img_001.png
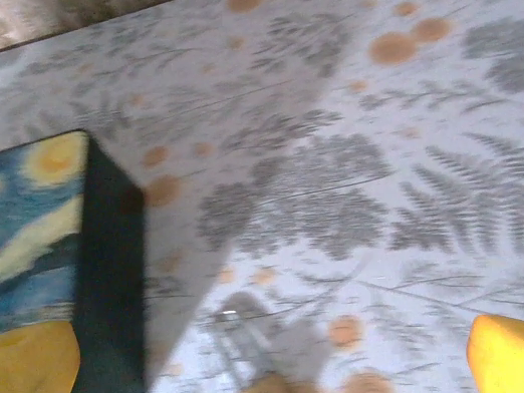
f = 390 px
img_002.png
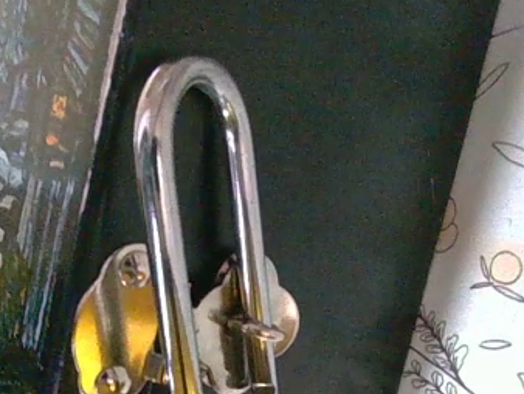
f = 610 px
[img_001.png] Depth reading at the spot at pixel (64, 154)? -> 262 mm
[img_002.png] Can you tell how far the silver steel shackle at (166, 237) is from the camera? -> 73 mm
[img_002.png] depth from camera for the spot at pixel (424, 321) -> 134 mm
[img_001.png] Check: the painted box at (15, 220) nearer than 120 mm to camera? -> No
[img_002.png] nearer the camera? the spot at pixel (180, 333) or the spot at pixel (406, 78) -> The spot at pixel (180, 333)
